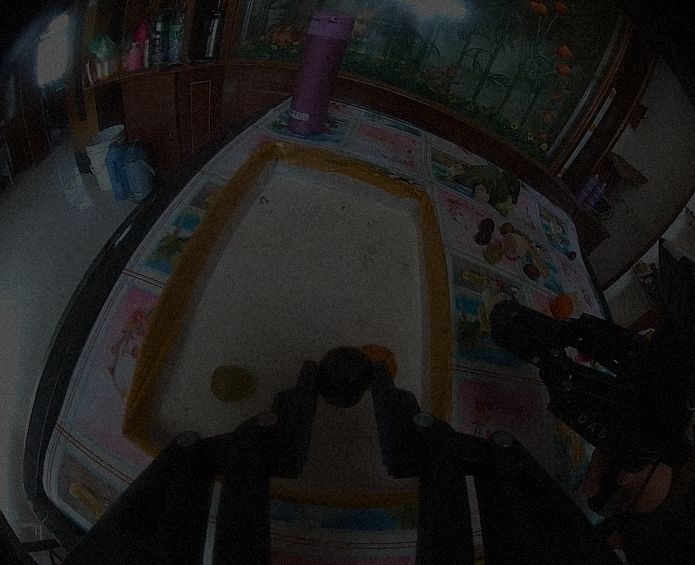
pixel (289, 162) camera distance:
0.257 m
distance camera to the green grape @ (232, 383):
0.143 m
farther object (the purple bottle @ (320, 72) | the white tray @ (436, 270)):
the purple bottle
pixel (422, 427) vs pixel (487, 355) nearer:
pixel (422, 427)
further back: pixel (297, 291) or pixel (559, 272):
pixel (559, 272)
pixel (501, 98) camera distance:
0.856 m
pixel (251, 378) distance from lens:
0.163 m
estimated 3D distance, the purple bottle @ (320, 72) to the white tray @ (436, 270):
0.330 m
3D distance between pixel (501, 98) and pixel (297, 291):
1.435 m
